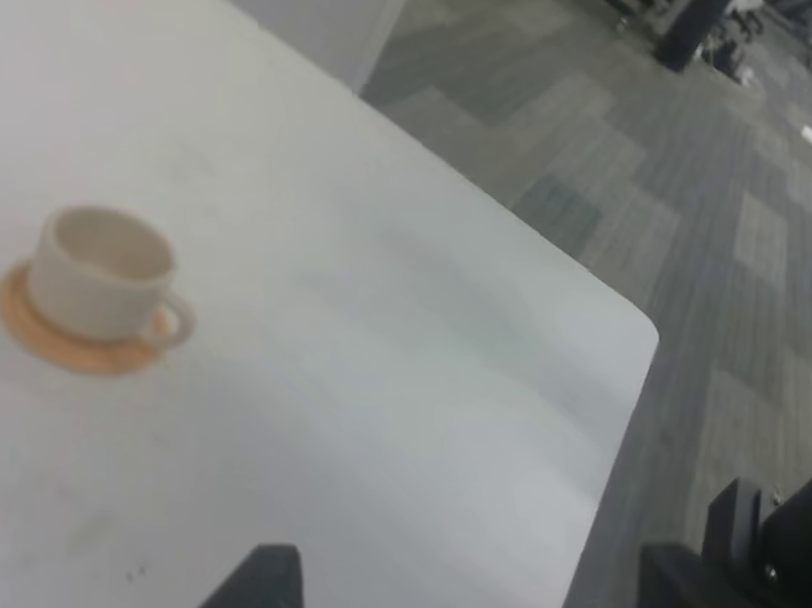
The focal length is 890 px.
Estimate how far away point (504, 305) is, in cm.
61.1
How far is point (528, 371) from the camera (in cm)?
56.6
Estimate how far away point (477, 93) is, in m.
2.88
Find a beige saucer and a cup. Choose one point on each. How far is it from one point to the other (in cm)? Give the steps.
Beige saucer: pixel (88, 356), depth ≈ 38.7 cm
Cup: pixel (101, 268), depth ≈ 40.7 cm
Offset in the image plane ≈ 4.0 cm
Depth offset = 40.7 - 38.7 = 2.0 cm
Total distance = √(offset in the image plane² + depth offset²) = √(4.0² + 2.0²) = 4.5 cm
